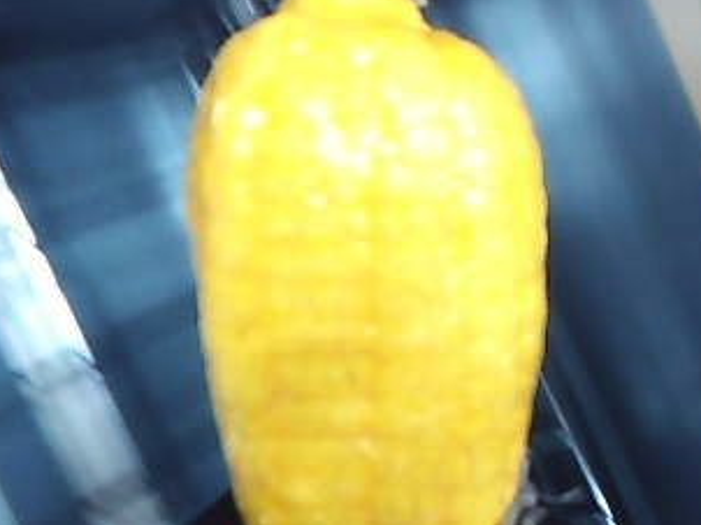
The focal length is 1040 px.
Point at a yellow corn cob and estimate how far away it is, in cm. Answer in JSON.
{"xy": [367, 189], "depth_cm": 9.9}
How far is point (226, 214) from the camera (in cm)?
10.1
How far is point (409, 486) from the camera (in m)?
0.11
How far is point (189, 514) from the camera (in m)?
0.24
